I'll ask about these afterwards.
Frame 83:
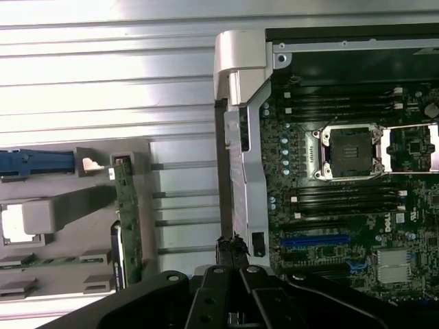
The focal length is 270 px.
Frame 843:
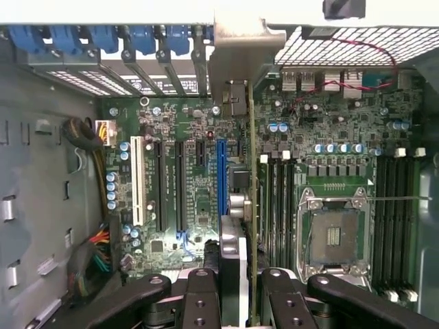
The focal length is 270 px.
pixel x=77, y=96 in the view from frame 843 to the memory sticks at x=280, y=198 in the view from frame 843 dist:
20.9cm
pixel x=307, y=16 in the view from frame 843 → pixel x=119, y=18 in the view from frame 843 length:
8.1cm
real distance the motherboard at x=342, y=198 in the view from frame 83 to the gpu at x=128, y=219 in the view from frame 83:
27.7cm
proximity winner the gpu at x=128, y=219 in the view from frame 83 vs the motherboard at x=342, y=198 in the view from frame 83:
the gpu
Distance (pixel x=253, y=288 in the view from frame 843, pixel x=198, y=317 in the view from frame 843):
4.1cm
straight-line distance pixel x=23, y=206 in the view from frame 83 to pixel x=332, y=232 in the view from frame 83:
35.3cm
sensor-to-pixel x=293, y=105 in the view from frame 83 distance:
35.4cm
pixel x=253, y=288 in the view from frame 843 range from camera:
11.1cm
